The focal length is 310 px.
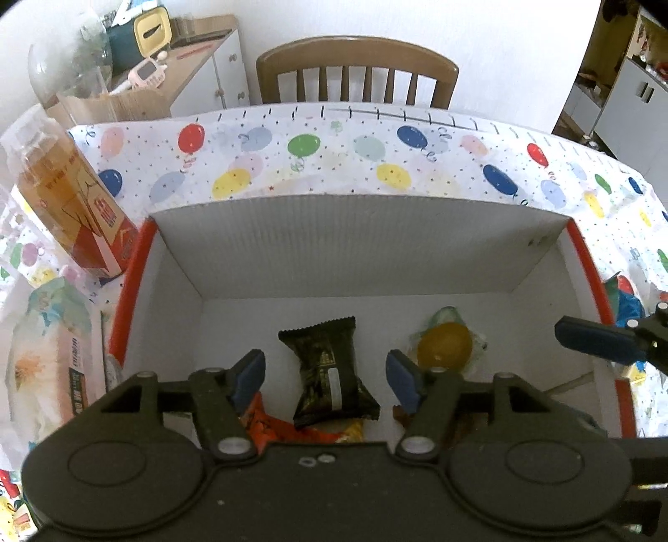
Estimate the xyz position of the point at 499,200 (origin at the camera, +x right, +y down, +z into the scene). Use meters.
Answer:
(0.195, -0.096, 0.308)

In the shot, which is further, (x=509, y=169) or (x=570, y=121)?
(x=570, y=121)

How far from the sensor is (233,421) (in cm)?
6.9

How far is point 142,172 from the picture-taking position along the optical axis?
0.323 m

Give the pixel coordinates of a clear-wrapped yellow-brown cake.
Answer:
(444, 343)

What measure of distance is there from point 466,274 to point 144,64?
0.597 metres

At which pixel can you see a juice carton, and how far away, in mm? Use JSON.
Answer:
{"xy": [71, 200], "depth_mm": 176}

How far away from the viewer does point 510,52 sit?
0.712m

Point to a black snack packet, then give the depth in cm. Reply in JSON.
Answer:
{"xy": [329, 371], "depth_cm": 18.9}

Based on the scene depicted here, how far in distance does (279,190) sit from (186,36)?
788mm

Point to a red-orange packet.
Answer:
[271, 425]

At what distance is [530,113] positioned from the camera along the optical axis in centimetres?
92.0

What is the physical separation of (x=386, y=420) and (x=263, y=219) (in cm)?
15.4

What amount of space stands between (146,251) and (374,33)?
0.989 meters

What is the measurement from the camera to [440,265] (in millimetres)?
209

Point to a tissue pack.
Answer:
(49, 358)

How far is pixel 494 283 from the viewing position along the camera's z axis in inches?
9.08

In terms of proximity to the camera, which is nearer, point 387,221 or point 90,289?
point 387,221

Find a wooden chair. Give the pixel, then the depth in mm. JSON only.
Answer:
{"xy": [355, 53], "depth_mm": 538}

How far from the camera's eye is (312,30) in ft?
2.372

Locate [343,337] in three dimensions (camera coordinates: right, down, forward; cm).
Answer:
(1.0, 3.5, 20.7)

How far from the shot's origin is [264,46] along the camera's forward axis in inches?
29.92

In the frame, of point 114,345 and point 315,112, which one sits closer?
point 114,345
